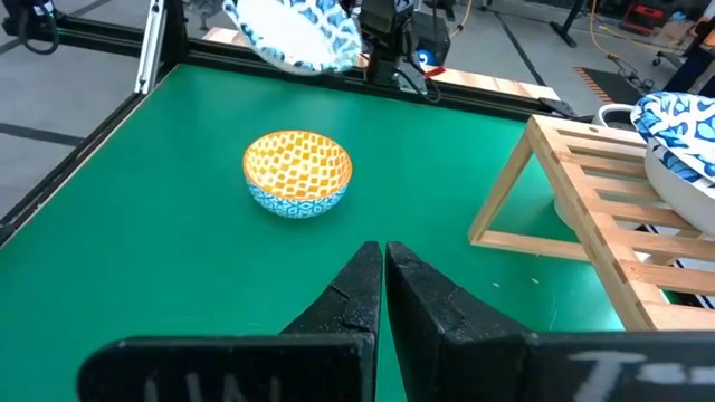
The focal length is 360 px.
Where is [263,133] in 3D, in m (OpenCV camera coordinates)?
(-0.136, -0.101, 0.532)

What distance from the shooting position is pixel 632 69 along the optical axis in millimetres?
3627

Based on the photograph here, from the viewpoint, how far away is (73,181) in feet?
1.324

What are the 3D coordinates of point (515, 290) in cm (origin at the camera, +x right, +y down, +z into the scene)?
(17.3, 9.5, 39.5)

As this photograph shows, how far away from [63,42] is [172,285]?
569mm

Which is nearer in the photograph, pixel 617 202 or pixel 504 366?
pixel 504 366

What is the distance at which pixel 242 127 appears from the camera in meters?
0.533

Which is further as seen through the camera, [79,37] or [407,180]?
[79,37]

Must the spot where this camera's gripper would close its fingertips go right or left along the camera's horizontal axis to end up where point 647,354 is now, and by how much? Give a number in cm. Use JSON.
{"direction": "right", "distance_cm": 1.8}

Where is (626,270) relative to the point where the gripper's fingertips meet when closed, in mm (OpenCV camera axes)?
(141, 19, 93)

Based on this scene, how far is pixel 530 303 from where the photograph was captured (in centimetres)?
38.6

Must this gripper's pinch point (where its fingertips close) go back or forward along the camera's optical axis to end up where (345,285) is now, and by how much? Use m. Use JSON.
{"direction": "back", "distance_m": 0.033}

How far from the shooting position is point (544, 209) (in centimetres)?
51.1

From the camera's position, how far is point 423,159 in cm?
55.0

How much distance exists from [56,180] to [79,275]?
0.461 ft

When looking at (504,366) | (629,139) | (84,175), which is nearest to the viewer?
(504,366)

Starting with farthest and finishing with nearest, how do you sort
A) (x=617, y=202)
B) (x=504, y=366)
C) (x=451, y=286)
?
(x=617, y=202), (x=451, y=286), (x=504, y=366)

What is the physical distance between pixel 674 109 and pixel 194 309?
1.324ft

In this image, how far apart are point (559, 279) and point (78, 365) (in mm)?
468

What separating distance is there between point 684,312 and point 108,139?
57.9 cm

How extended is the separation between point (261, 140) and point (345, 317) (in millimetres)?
389

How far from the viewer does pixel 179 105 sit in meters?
0.549

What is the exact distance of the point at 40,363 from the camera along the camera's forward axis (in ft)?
0.896

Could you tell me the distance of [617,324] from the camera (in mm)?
385

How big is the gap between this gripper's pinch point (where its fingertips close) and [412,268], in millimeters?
25

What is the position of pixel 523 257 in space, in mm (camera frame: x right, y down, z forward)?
(199, 65, 433)

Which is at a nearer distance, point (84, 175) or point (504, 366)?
point (504, 366)
